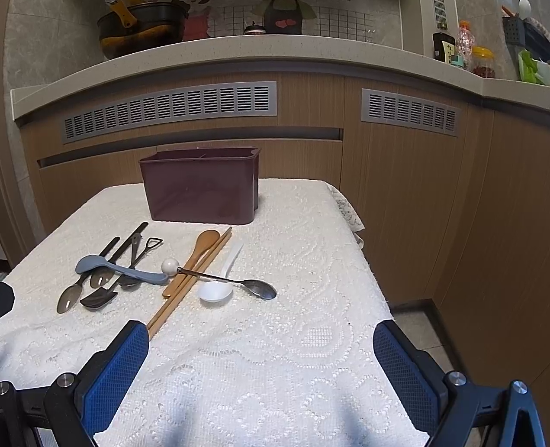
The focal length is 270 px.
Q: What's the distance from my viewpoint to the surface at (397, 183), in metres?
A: 0.622
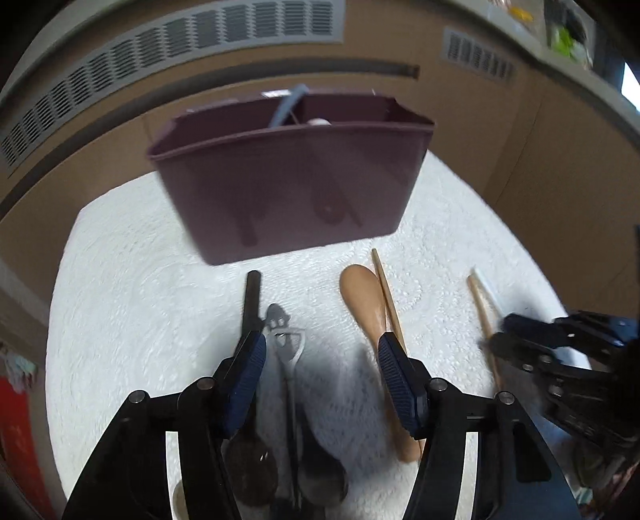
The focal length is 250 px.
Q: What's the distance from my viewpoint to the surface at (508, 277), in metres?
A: 0.190
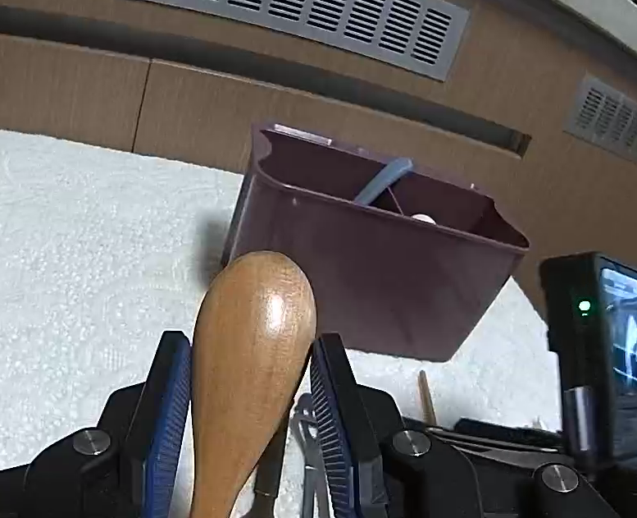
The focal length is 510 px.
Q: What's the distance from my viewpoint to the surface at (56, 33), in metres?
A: 0.373
